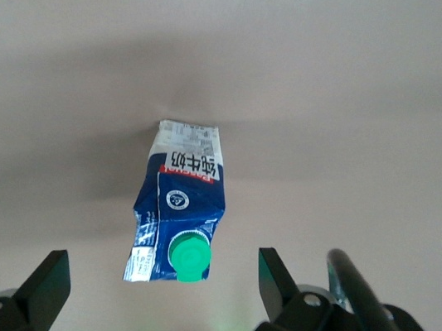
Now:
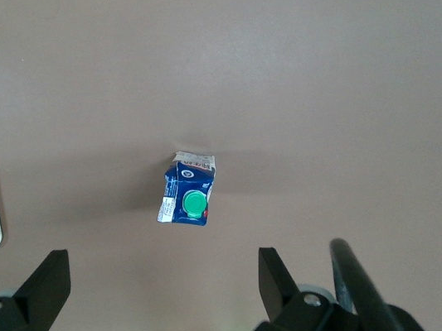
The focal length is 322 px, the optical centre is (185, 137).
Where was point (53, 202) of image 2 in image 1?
out of view
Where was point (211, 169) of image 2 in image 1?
[218, 173]
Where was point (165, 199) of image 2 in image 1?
[136, 250]
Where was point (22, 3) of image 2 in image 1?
out of view
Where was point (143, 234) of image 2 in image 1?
[116, 229]
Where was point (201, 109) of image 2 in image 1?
[200, 54]
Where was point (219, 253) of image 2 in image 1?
[219, 251]
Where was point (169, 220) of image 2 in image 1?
[145, 279]
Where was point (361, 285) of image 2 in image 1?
on the gripper
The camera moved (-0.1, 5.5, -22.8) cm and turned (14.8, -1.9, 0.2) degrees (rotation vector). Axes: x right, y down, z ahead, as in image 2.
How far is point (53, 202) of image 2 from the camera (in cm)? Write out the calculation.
In image 1: out of view, so can't triangulate
Depth ≈ 65.5 cm
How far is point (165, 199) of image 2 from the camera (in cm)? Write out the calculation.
In image 1: (136, 250)
Lens distortion: small
Corrected for the turn = (136, 250) rotated by (-14.8, 1.9, -0.2) degrees = (141, 355)
Parallax in y = 355 − 199 = 156 px
Pixels from centre = 355 − 137 = 218 px
Depth = (focal length × move down − pixels from centre × move ahead) ÷ parallax = (322 × 5.5 − 218 × (-22.8)) ÷ 156 = (1771 − (-4970.4)) ÷ 156 = 6741.4 ÷ 156 = 43.2 cm
